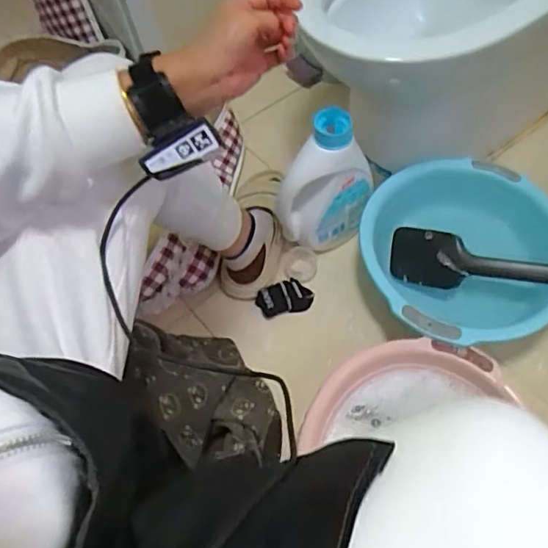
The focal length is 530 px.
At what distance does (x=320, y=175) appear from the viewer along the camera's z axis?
0.751m

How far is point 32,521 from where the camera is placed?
0.234 metres

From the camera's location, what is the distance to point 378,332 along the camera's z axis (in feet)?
2.738

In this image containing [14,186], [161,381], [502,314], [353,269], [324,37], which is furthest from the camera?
[353,269]

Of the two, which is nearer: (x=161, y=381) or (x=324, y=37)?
(x=324, y=37)

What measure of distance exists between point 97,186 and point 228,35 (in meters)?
0.172

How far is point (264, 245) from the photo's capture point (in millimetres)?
854

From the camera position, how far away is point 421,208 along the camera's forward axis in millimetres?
845

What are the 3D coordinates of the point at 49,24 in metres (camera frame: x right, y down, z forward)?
(-0.463, -0.519, 1.063)

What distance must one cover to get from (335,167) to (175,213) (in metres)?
0.244

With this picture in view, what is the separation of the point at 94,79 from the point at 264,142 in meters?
0.713

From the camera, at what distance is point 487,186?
32.05 inches

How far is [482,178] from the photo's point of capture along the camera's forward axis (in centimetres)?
81.4

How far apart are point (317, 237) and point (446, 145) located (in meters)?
0.296

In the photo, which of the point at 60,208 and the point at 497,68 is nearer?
the point at 60,208

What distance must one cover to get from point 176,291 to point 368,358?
0.307 m

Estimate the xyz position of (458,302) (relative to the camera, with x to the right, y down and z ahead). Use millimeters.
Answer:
(277, 39, 781)

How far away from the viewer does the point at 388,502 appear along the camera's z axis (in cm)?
28.4

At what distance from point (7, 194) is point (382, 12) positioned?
2.211ft

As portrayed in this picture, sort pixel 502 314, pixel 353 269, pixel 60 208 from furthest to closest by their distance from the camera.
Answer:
pixel 353 269 → pixel 502 314 → pixel 60 208

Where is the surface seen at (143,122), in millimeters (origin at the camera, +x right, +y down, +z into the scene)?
(-107, -127, 431)

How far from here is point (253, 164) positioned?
101.5 centimetres

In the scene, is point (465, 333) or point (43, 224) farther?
point (465, 333)
